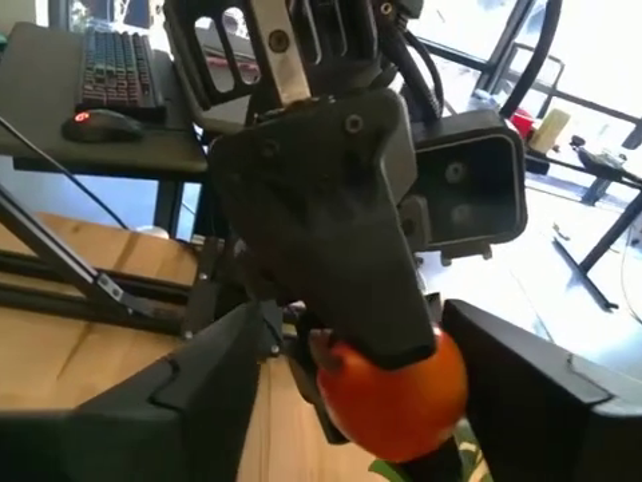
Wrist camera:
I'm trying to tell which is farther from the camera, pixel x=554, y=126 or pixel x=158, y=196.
Pixel x=554, y=126
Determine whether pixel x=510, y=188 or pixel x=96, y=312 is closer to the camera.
Pixel x=510, y=188
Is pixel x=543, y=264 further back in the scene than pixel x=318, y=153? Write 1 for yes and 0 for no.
1
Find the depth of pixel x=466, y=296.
2.35 metres
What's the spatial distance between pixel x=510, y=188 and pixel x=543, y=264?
3.12 metres
